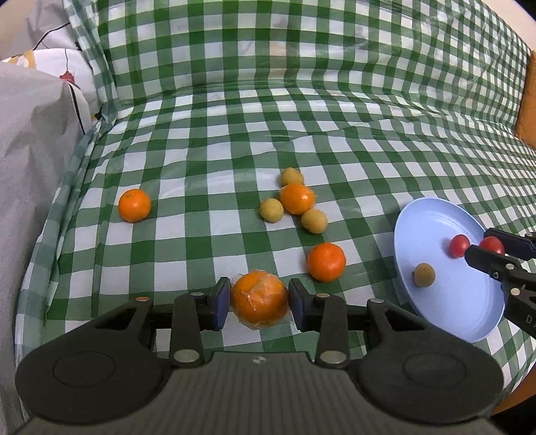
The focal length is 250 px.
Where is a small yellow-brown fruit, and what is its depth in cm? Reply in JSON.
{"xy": [313, 219], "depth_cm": 27.0}
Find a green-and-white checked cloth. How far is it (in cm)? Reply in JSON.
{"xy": [391, 103], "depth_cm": 46.4}
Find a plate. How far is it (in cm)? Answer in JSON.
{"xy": [464, 302], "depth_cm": 22.1}
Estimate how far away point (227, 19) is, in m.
0.340
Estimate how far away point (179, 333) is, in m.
0.069
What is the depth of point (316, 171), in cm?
33.2
